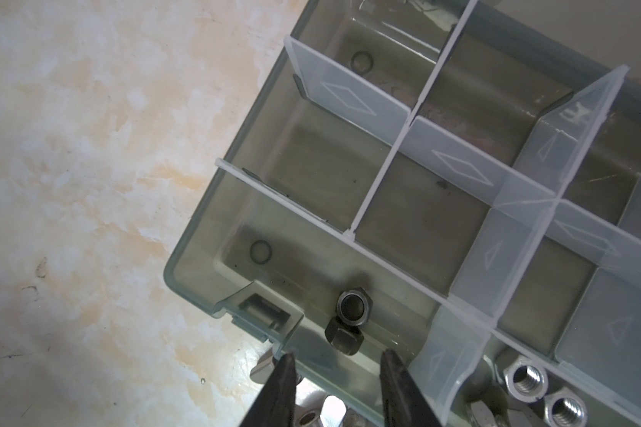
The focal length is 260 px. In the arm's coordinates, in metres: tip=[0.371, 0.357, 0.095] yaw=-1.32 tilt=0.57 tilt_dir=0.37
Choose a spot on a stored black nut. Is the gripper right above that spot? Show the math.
Stored black nut: at (344, 336)
Where the gripper would land: (349, 324)
Gap right in the picture ≈ -0.003 m
Gap up in the picture ≈ -0.005 m
Picture right, in the arm's axes = (cos(yaw), sin(yaw)) = (cos(-1.32), sin(-1.32)) = (0.248, -0.969)
Picture up, in the arm's axes = (-sin(yaw), cos(yaw)) = (0.969, 0.248)
Move = gap right × picture right + gap up × picture up = -0.003 × (0.248, -0.969) + (-0.005) × (0.969, 0.248) = (-0.006, 0.002) m
Goal = tip + move = (0.371, 0.357) + (-0.006, 0.002) = (0.365, 0.359) m
Length of the move = √((-0.006)² + 0.002²) = 0.006 m
Lined up (within 0.02 m)? 0.006 < 0.02, so yes
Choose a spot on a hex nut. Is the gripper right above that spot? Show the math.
Hex nut: at (354, 305)
Where the gripper would land: (349, 324)
Gap right in the picture ≈ 0.002 m
Gap up in the picture ≈ 0.010 m
Picture right, in the arm's axes = (cos(yaw), sin(yaw)) = (cos(-1.32), sin(-1.32)) = (0.248, -0.969)
Picture up, in the arm's axes = (-sin(yaw), cos(yaw)) = (0.969, 0.248)
Move = gap right × picture right + gap up × picture up = 0.002 × (0.248, -0.969) + 0.010 × (0.969, 0.248) = (0.010, 0.001) m
Goal = tip + move = (0.371, 0.357) + (0.010, 0.001) = (0.381, 0.358) m
Length of the move = √(0.010² + 0.001²) = 0.010 m
Lined up (within 0.02 m)? 0.010 < 0.02, so yes
